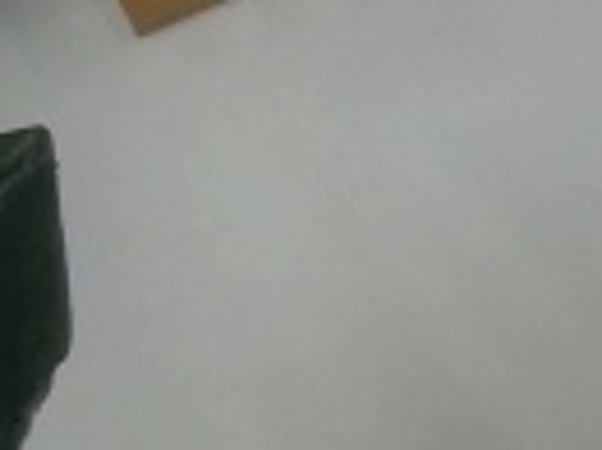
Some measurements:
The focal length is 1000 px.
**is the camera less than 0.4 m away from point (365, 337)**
yep

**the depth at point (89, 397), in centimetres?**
roughly 27.2 cm

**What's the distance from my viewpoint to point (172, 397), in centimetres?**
roughly 26.7 cm

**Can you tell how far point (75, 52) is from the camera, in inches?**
roughly 14.3 in

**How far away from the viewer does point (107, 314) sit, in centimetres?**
roughly 28.7 cm

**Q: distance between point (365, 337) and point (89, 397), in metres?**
roughly 0.072 m

